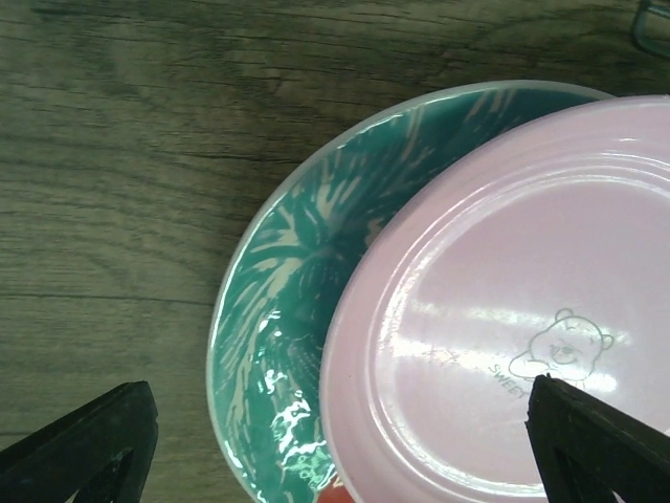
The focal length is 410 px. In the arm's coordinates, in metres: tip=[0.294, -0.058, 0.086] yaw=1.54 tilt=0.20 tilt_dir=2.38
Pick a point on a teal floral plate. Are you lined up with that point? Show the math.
Teal floral plate: pixel (300, 248)
Spot straight below the gripper: (324, 324)
Gap right in the picture ≈ -0.007 m
Gap up in the picture ≈ 0.022 m
Picture right, in the arm's axes = (cos(yaw), sin(yaw)) = (cos(1.54), sin(1.54)) = (0.031, 1.000)
Picture up, in the arm's axes = (-sin(yaw), cos(yaw)) = (-1.000, 0.031)
Move = gap right × picture right + gap up × picture up = -0.007 × (0.031, 1.000) + 0.022 × (-1.000, 0.031) = (-0.022, -0.006) m
Target = tip + move = (0.294, -0.058) + (-0.022, -0.006) = (0.272, -0.064) m
Distance to move = √((-0.022)² + (-0.006)²) = 0.023 m
Lined up (within 0.02 m)? 0.023 ≥ 0.02, so no
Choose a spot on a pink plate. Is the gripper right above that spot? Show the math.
Pink plate: pixel (521, 267)
Spot straight below the gripper: (324, 324)
Gap right in the picture ≈ 0.076 m
Gap up in the picture ≈ 0.012 m
Picture right, in the arm's axes = (cos(yaw), sin(yaw)) = (cos(1.54), sin(1.54)) = (0.031, 1.000)
Picture up, in the arm's axes = (-sin(yaw), cos(yaw)) = (-1.000, 0.031)
Move = gap right × picture right + gap up × picture up = 0.076 × (0.031, 1.000) + 0.012 × (-1.000, 0.031) = (-0.010, 0.076) m
Target = tip + move = (0.294, -0.058) + (-0.010, 0.076) = (0.284, 0.018) m
Distance to move = √((-0.010)² + 0.076²) = 0.077 m
Lined up (within 0.02 m)? 0.077 ≥ 0.02, so no
